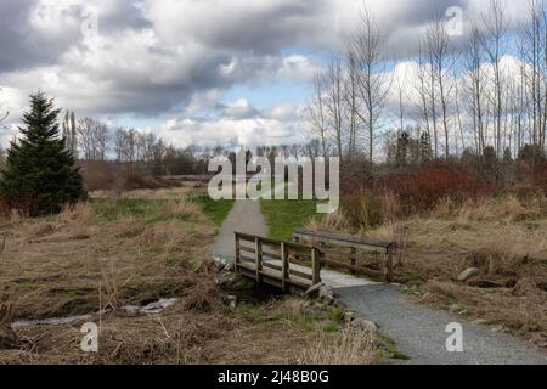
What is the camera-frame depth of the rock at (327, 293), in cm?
886.3
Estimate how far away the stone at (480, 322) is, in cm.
684.0
